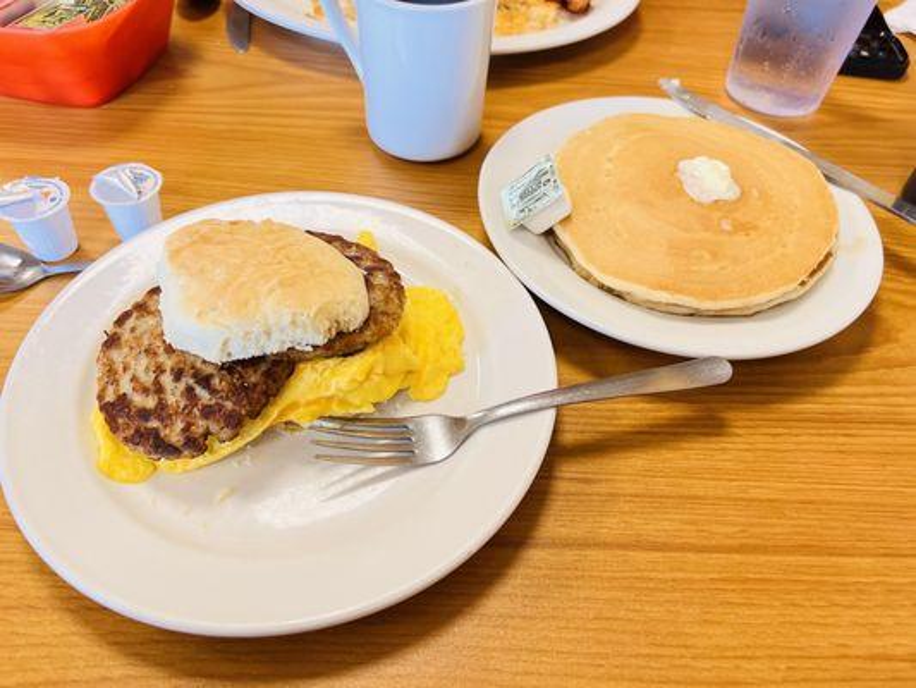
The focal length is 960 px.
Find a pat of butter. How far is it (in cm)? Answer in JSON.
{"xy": [537, 198], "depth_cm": 52.0}
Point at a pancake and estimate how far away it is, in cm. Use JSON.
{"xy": [691, 233], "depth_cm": 51.7}
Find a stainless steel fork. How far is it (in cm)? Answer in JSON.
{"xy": [456, 430], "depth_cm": 44.3}
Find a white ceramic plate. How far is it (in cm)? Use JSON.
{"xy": [660, 325], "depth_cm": 48.8}
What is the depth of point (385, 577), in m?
0.389
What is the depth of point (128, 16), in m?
0.626
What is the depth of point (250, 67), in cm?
70.5
